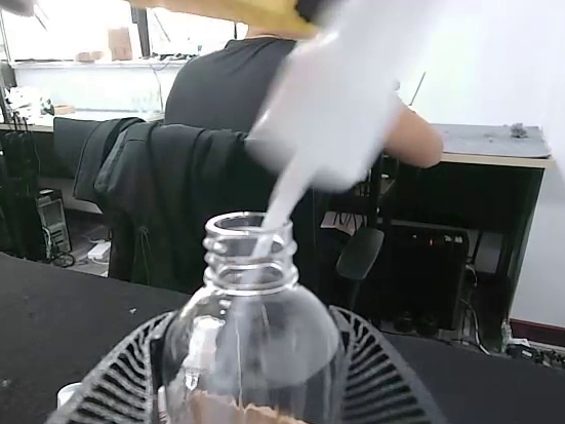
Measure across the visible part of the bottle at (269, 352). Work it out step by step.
Actual size ≈ 4.3 cm
Edge pixels: (164, 352), (342, 352)
Apparent size = 342 − 164 = 178 px
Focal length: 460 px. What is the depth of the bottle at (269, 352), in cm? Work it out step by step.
Distance from the camera = focal length × actual size ÷ apparent size = 460 × 4.3 ÷ 178 = 11.1 cm
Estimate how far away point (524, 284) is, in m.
1.71
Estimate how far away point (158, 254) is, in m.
0.75
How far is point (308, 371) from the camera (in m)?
0.11
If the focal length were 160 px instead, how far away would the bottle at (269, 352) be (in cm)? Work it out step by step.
Distance from the camera = focal length × actual size ÷ apparent size = 160 × 4.3 ÷ 178 = 3.9 cm
